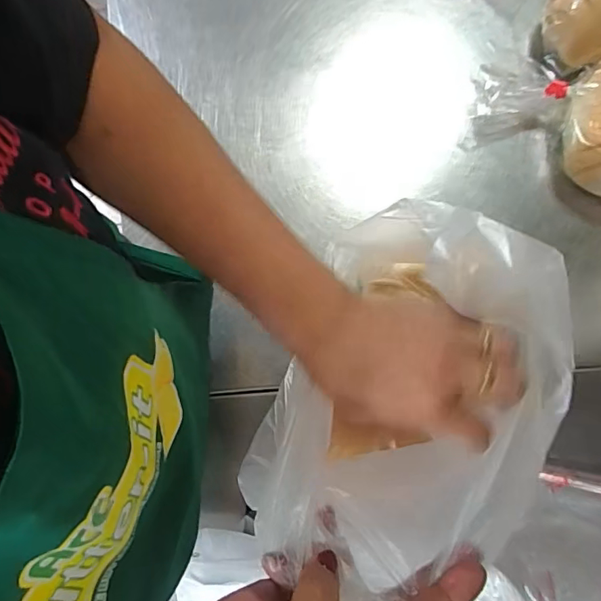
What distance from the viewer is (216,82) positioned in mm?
518

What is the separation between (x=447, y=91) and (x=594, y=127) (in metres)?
0.136

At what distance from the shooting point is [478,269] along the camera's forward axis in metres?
0.297

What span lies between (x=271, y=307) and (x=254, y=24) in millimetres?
387

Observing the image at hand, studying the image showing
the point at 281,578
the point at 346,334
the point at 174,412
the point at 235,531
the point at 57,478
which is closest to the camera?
the point at 57,478

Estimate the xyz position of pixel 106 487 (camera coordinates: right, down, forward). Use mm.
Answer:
(-71, 68, 163)

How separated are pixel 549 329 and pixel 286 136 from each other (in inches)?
12.65

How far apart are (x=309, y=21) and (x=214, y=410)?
410 millimetres

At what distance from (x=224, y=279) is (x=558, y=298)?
0.661 ft

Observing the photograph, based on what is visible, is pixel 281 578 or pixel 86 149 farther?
pixel 86 149

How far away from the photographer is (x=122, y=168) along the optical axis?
0.268m

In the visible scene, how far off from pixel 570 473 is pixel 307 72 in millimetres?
462

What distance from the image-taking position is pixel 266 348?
467 millimetres

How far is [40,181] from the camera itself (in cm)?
18.8

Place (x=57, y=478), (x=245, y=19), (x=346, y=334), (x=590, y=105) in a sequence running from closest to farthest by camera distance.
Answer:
(x=57, y=478), (x=346, y=334), (x=590, y=105), (x=245, y=19)

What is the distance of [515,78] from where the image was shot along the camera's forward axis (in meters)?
0.518

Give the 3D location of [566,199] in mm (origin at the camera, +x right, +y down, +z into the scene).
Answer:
(254, -93, 518)

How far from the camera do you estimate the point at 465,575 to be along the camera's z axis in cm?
23.2

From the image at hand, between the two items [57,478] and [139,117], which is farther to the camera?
[139,117]

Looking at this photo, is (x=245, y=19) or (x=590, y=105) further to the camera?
(x=245, y=19)

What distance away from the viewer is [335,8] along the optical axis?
1.803ft

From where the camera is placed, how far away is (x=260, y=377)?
0.460 metres

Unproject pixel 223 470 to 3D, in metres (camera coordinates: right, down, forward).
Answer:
(-0.074, 0.161, 0.436)
